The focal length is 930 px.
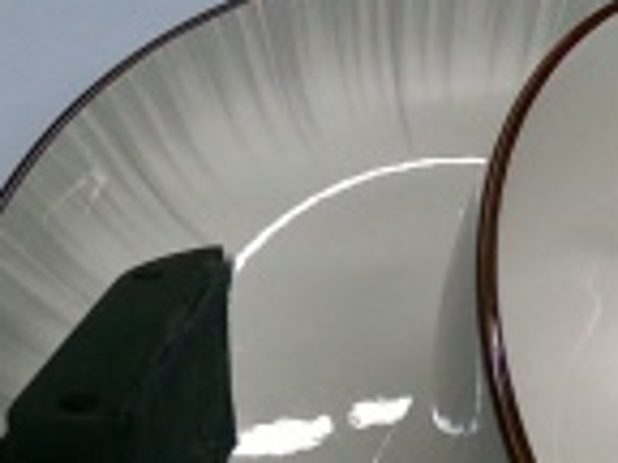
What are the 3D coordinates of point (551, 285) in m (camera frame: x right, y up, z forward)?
(0.047, -0.010, 0.177)

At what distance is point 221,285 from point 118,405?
0.093 ft

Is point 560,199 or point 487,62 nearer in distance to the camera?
point 560,199

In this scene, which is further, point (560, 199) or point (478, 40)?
point (478, 40)

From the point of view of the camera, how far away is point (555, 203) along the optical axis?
151 millimetres

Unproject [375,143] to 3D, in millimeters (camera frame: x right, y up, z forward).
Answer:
(13, 17, 184)

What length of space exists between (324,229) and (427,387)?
36 millimetres

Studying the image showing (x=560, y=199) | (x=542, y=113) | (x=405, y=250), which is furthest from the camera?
(x=405, y=250)

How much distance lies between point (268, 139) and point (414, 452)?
0.209ft

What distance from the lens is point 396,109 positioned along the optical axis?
0.609ft

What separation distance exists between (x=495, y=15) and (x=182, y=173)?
0.228ft

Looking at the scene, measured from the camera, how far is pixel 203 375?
92 mm

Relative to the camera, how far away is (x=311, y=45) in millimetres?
178

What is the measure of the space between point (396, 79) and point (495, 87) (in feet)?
0.07

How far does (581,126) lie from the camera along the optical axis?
0.417ft

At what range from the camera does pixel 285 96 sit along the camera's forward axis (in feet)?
0.58

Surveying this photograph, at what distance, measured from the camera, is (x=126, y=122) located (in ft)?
0.53

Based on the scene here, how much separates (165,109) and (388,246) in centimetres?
4.7

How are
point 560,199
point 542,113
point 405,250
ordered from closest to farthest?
1. point 542,113
2. point 560,199
3. point 405,250

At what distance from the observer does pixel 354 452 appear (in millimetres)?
156

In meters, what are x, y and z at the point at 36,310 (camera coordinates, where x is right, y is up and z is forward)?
(-0.041, -0.012, 0.146)

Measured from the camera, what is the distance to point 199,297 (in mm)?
94
